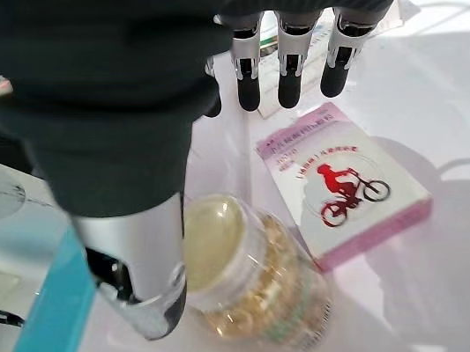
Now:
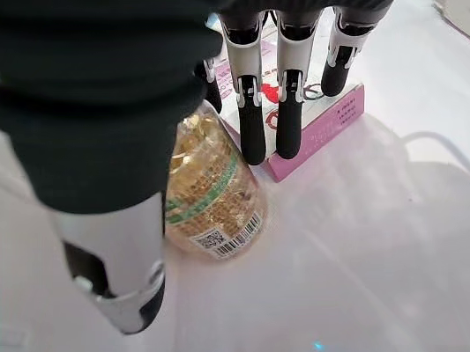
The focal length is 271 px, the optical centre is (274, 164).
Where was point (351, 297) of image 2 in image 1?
out of view
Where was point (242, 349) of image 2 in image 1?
out of view
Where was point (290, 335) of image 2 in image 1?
out of view
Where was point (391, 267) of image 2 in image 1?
out of view
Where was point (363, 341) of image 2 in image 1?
out of view
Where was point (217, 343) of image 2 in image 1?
out of view
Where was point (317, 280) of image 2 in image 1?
out of view
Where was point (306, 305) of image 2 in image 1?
out of view
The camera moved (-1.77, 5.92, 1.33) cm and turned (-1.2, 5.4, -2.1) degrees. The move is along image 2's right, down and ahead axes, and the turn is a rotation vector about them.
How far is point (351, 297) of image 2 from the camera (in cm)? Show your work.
Match in image 1: out of view, so can't triangulate
Depth by eye: about 10.0 cm
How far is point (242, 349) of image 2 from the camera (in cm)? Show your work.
Match in image 1: out of view, so can't triangulate
Depth by eye: about 10.2 cm
